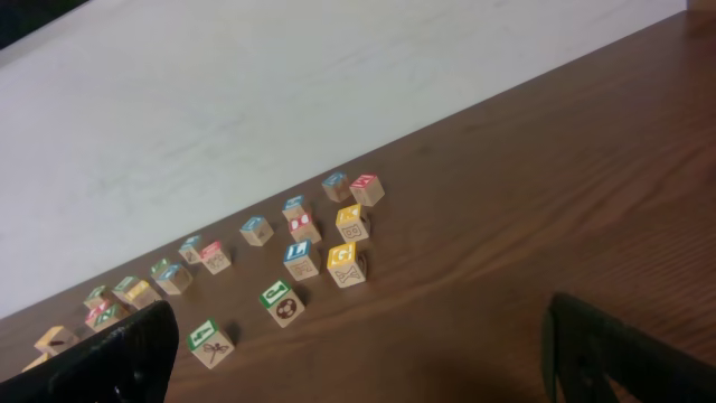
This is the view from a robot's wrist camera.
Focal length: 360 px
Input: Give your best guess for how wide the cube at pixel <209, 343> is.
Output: 3.3 centimetres.
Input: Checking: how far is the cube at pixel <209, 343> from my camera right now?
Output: 34.9 centimetres.
